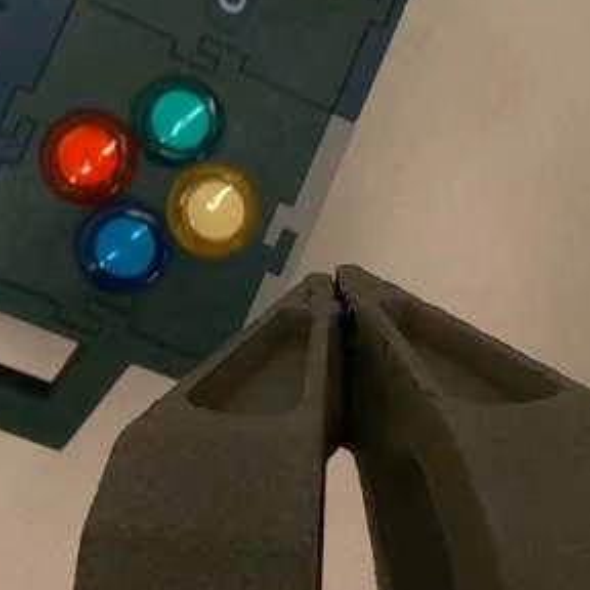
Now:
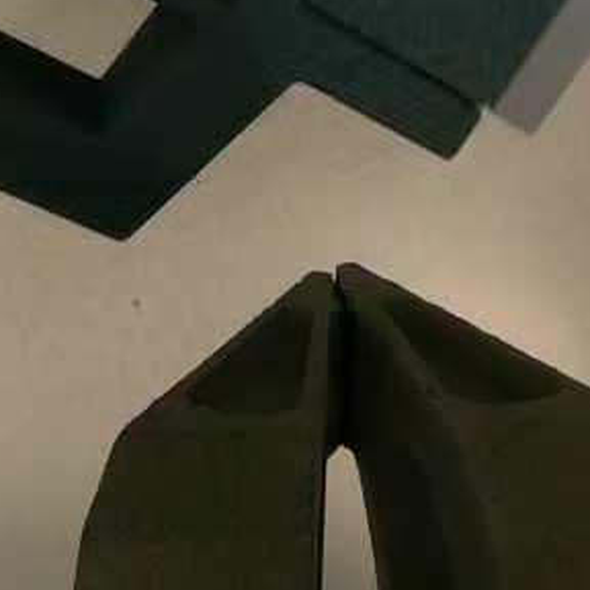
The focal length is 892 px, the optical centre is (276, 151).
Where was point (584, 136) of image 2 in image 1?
hidden
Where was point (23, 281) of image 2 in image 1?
[24, 528]
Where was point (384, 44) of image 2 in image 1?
[168, 343]
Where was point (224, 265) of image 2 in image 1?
hidden
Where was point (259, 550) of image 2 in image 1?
on the gripper
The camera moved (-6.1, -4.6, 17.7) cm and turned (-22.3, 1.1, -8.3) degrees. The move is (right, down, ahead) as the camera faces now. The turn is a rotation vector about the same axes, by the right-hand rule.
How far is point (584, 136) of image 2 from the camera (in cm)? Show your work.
Same point in image 1: hidden, so can't triangulate
Depth by eye ~ 25.6 cm
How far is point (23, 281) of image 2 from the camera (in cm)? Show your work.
Same point in image 1: (24, 528)
Lens distortion: small
Without the rotation = (24, 528) rotated by (22.3, -1.1, 8.3) degrees = (0, 125)
Parallax in y = 125 - 281 = -156 px
Pixels from centre = 125 - 151 = -26 px
Depth = (focal length * move down - pixels from centre * move ahead) / parallax = (892 * (-4.6) - (-26) * 17.7) / (-156) = (-4103.2 - (-460.2)) / (-156) = -3643 / (-156) = 23.4 cm
